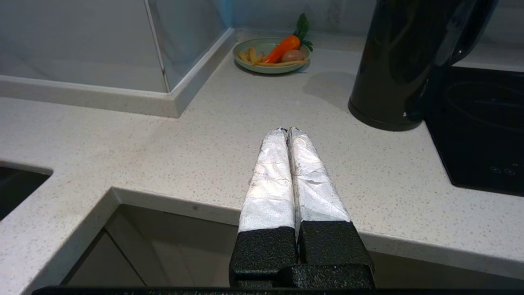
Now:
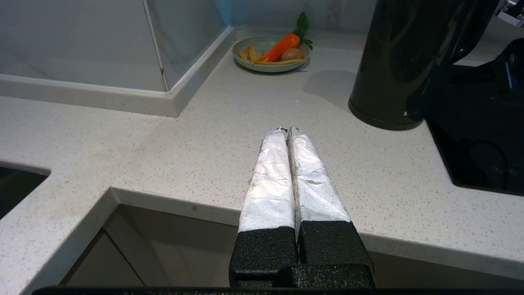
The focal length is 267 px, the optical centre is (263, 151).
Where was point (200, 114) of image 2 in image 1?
[201, 115]
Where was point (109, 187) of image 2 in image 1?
[111, 187]
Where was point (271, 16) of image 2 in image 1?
[271, 18]
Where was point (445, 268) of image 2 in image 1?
[444, 268]
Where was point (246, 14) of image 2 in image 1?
[247, 15]
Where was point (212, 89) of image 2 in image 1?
[213, 90]
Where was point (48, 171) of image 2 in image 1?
[50, 171]
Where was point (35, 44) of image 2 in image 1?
[38, 45]
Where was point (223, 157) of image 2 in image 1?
[223, 157]
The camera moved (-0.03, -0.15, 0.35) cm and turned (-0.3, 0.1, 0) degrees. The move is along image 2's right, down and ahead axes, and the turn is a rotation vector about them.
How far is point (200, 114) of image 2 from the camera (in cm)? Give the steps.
Same point in image 1: (201, 115)
Lens distortion: small
Corrected for the turn = (201, 115) rotated by (0.3, -0.1, 0) degrees = (200, 114)
Parallax in x = 200 - 200 = 0 px, too small to triangulate
Depth ~ 49.7 cm
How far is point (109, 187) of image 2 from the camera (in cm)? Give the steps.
Same point in image 1: (111, 187)
Lens distortion: small
Corrected for the turn = (111, 187) rotated by (0.3, -0.1, 0) degrees = (110, 186)
Parallax in x = 110 - 109 = 1 px, too small to triangulate
Depth ~ 37.0 cm
